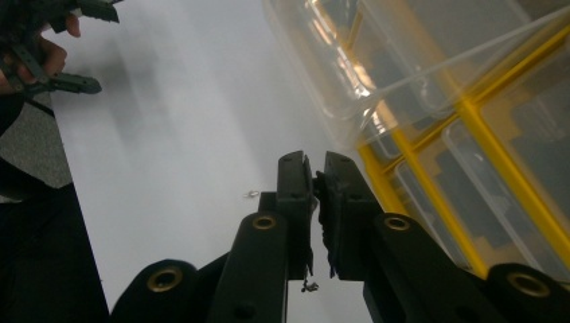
What's the camera depth reading for point column 440, row 159? Give it in centimeters.

It's 23.7 centimetres away.

How far back from the lens is point column 549, row 155? Give it in centimeters.

It's roughly 14.9 centimetres from the lens.

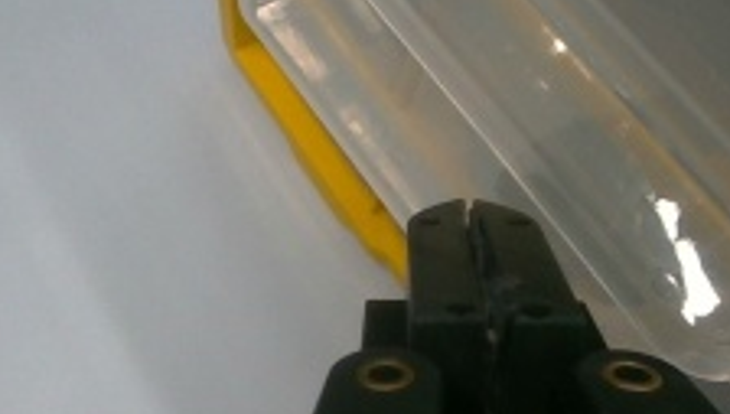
What's the camera depth reading for point column 298, row 298? Give it in centimeters.

It's 36.1 centimetres away.

How far back from the lens is point column 89, row 236? Give it in centimeters.

It's roughly 36.7 centimetres from the lens.

